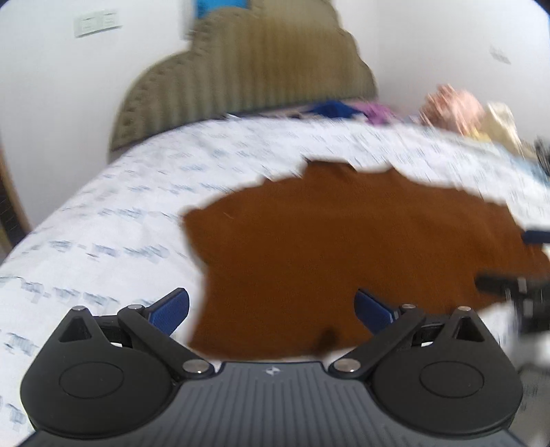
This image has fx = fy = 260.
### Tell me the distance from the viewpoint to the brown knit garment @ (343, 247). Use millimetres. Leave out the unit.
228

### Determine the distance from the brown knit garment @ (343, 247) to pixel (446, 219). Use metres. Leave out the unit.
0.149

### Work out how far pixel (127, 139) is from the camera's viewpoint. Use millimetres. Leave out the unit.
811

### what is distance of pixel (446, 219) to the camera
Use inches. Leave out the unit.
10.1

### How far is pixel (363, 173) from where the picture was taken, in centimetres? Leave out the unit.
38.0

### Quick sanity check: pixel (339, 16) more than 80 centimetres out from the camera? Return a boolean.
True

